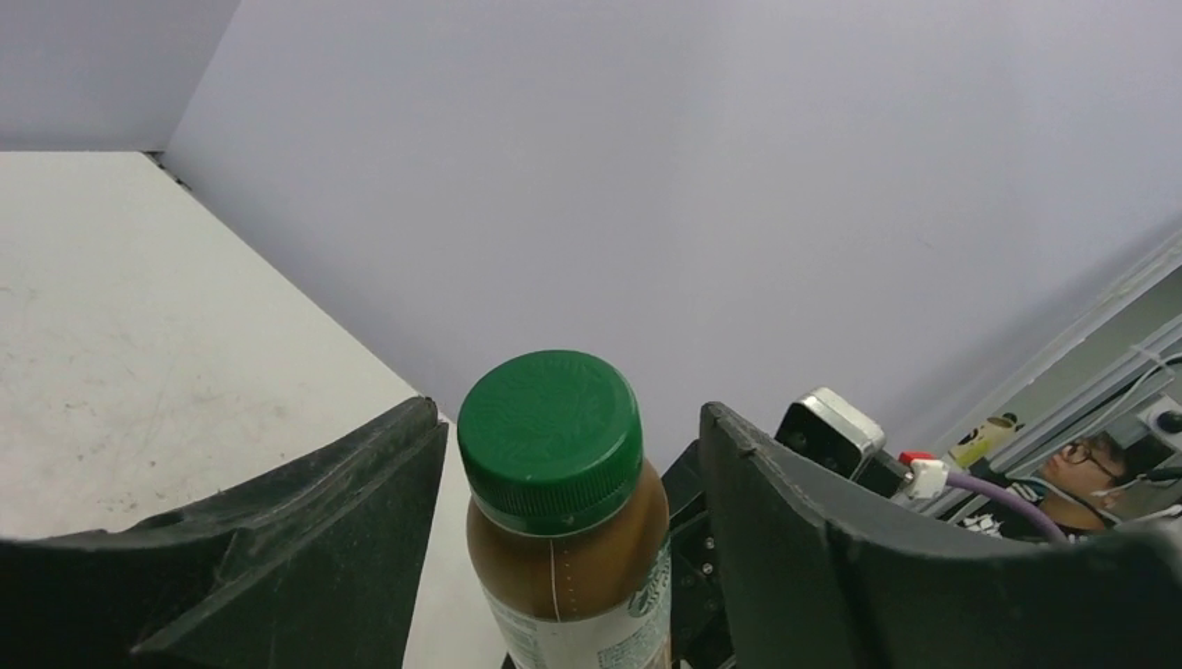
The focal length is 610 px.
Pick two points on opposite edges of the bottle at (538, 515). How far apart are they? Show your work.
Real span ≈ 4.9 cm
Edges: (467, 522), (667, 504)
Span in pixels = √((667 - 467)² + (522 - 504)²) = 201 px
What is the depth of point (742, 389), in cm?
77.4
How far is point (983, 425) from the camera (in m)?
0.759
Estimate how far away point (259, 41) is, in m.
0.733
